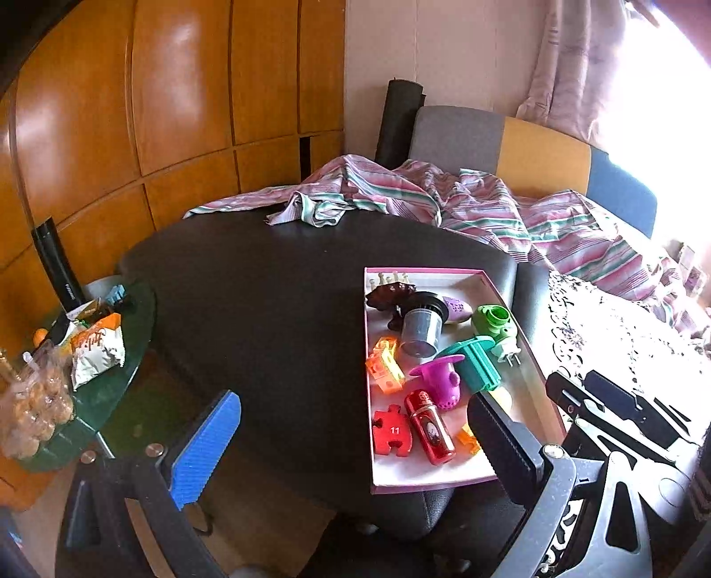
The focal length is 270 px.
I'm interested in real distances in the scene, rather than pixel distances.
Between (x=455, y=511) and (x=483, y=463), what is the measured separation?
0.171 ft

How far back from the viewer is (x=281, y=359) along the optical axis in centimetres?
30.7

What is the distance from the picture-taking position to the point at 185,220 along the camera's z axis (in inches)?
26.97

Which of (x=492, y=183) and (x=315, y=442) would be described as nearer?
(x=315, y=442)

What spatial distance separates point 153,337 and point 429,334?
38.4cm

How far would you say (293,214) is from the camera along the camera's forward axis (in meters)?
0.609

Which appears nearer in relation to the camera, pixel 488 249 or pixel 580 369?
pixel 580 369

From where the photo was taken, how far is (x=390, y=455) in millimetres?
214

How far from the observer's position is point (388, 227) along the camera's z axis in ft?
1.945

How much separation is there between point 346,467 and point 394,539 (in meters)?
0.080

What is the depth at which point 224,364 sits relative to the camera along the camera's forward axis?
0.299 m

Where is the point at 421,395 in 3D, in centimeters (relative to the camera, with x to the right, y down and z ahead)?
(6.2, 7.7, 23.5)

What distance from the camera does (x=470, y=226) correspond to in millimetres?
668

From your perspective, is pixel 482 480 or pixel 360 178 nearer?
pixel 482 480

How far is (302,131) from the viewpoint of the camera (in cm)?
109.1

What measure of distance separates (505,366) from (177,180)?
3.296ft

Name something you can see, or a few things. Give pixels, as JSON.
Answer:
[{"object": "wood panels", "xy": [178, 89]}]

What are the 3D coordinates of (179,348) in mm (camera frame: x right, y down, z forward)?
(-235, 51, 315)
